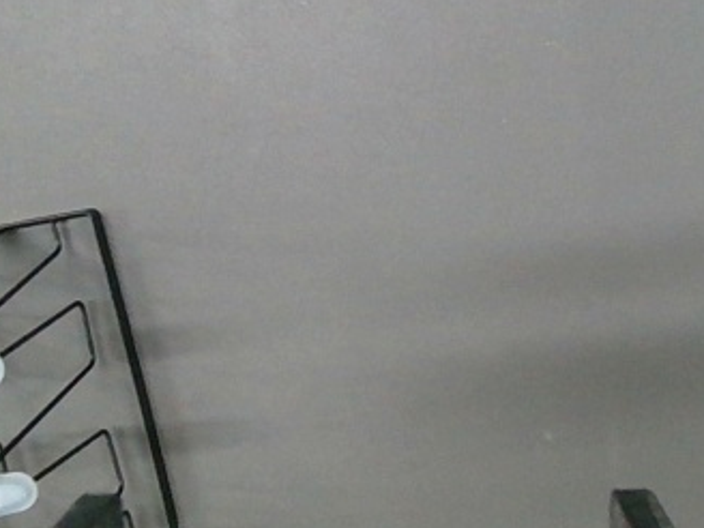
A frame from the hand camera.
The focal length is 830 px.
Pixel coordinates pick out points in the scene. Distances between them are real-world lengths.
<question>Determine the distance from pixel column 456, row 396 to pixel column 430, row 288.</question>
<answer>7.4 centimetres.</answer>
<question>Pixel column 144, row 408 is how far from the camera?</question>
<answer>56.1 centimetres.</answer>
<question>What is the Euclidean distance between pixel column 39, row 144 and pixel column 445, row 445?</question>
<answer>32.0 centimetres.</answer>
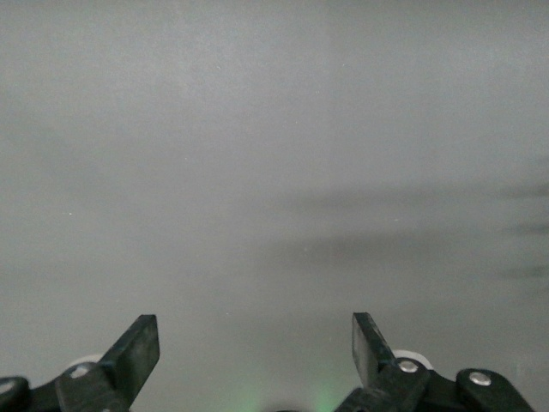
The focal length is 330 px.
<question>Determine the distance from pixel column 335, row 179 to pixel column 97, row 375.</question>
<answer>46.1 centimetres.</answer>
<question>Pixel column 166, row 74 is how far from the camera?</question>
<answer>48.3 centimetres.</answer>
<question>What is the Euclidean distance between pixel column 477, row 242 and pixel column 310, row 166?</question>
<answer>31.5 centimetres.</answer>
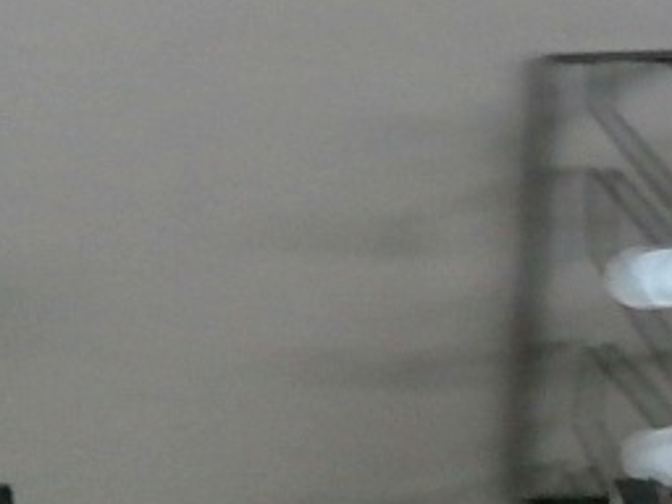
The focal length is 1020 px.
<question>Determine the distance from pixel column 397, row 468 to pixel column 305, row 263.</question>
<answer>11.8 centimetres.</answer>
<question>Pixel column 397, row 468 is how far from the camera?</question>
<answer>52.1 centimetres.</answer>
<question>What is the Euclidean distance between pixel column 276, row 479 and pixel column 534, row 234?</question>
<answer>17.8 centimetres.</answer>
